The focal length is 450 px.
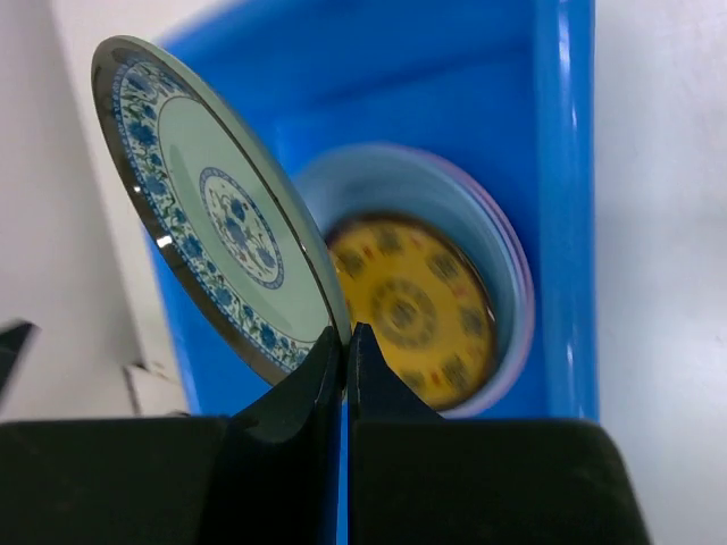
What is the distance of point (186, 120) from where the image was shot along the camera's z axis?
0.486 feet

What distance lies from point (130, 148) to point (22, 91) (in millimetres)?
653

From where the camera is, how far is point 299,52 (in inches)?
9.76

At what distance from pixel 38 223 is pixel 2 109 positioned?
6.34 inches

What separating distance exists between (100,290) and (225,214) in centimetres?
68.4

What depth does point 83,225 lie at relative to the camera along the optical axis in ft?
2.335

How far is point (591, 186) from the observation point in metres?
0.146

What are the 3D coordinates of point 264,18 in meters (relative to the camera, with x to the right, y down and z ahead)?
(-0.048, -0.121, 0.210)

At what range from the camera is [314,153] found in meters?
0.373

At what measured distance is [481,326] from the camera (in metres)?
0.279

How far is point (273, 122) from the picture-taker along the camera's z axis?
14.93 inches

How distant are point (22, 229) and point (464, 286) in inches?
26.76

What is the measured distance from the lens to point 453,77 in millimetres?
283

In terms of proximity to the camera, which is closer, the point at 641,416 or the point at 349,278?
the point at 641,416

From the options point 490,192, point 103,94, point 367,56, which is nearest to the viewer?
point 103,94

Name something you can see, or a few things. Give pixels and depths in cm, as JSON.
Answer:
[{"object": "lilac plate", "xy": [517, 261], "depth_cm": 24.9}, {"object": "teal plate", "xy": [215, 228], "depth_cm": 18.7}]

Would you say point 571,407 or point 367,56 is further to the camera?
point 367,56

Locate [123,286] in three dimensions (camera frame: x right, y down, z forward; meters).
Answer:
(-0.416, 0.019, 0.765)
